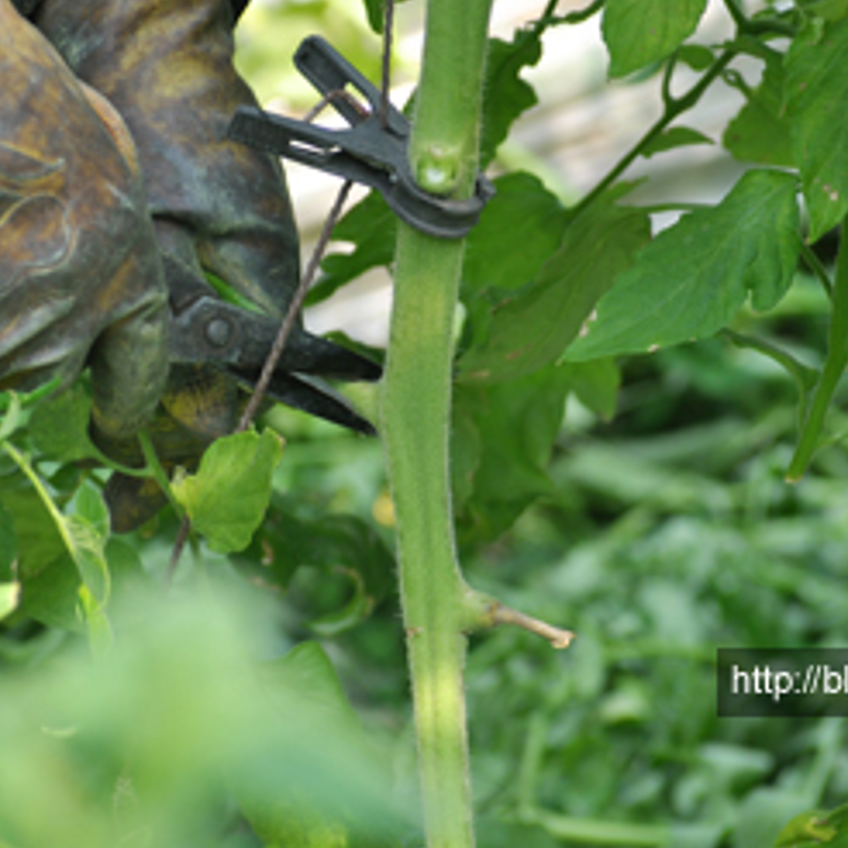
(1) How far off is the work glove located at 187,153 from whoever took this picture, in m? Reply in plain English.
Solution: I'd estimate 0.726 meters.
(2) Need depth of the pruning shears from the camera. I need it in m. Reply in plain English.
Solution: Close to 0.709 meters.
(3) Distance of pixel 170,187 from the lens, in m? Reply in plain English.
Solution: It's 0.719 meters away.
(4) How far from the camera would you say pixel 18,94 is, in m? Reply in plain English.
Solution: Its depth is about 0.637 meters.
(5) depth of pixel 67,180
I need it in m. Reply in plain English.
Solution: Estimated at 0.647 meters.
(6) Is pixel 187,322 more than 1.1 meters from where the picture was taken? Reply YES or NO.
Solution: NO
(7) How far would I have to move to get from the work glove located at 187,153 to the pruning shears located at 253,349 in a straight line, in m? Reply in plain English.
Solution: It comes to 0.067 meters.
